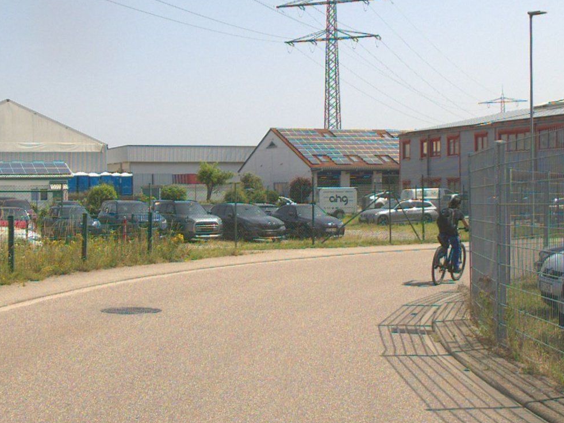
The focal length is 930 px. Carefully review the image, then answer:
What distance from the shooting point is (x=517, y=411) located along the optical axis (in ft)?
23.6

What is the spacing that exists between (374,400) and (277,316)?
208 inches

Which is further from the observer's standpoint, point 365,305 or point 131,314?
point 365,305

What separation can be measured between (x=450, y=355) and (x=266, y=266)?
37.5 ft

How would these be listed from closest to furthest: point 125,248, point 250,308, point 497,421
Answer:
point 497,421
point 250,308
point 125,248

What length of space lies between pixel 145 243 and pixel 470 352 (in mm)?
12857

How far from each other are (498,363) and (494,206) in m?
2.24

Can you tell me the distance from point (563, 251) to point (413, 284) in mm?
9802

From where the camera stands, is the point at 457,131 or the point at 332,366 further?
the point at 457,131

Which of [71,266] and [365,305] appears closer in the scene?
[365,305]

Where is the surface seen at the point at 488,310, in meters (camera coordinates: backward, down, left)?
(-10.20, 1.02, -2.23)

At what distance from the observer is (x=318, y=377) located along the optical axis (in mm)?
8294

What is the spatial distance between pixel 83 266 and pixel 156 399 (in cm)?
1118

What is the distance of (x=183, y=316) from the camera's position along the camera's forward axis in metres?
12.3

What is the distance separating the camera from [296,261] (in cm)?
2273

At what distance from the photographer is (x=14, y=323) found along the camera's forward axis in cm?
1128

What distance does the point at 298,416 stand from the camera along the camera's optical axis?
22.0ft

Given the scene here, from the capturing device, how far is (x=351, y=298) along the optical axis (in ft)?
49.5

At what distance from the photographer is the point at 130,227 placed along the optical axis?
21.9 m

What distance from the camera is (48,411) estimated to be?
671 centimetres

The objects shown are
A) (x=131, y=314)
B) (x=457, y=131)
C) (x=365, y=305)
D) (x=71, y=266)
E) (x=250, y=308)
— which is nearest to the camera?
(x=131, y=314)

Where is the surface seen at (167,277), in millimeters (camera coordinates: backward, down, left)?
(-17904, 1226, 2226)

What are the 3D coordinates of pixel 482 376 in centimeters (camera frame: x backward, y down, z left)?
(-850, 141, -180)
